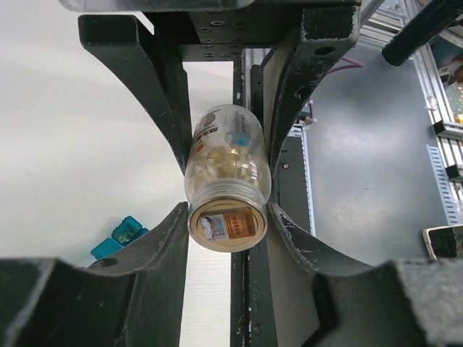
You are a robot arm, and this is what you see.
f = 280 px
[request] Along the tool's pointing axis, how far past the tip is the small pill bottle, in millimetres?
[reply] 9 mm from the fingertips.
